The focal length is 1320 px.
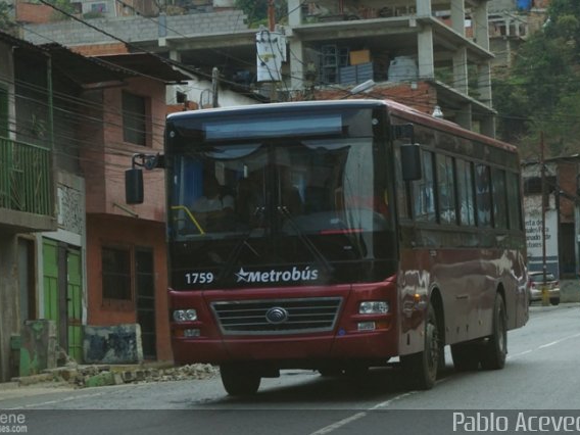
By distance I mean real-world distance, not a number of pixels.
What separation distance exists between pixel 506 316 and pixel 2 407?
25.0 ft

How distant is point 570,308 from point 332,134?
39.0 meters

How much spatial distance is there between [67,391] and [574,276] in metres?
54.4

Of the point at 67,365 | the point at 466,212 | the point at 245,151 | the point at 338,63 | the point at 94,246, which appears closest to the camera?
the point at 245,151

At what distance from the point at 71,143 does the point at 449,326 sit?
50.3ft

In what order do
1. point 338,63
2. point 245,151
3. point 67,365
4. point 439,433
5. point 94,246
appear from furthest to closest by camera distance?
1. point 338,63
2. point 94,246
3. point 67,365
4. point 245,151
5. point 439,433

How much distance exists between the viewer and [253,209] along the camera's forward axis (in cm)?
1397

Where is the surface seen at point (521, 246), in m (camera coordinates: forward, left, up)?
(21.13, -3.70, -0.47)

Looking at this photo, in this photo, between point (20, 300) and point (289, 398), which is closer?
point (289, 398)

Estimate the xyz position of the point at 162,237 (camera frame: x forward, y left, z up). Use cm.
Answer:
(3457, 334, -52)

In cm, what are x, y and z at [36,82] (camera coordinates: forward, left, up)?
(2794, 538, 287)

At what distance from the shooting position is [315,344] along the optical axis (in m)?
13.6

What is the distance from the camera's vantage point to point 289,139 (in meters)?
14.0

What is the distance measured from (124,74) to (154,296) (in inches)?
282

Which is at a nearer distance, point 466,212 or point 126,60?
point 466,212

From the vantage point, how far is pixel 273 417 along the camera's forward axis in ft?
41.3

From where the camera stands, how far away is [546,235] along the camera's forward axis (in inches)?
2865

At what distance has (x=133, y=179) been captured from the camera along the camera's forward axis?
14.2 metres

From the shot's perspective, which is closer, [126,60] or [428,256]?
[428,256]

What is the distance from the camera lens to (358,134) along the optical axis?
45.7 ft

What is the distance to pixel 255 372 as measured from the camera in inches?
612

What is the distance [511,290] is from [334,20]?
46.4 metres

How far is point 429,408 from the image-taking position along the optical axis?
42.2 feet
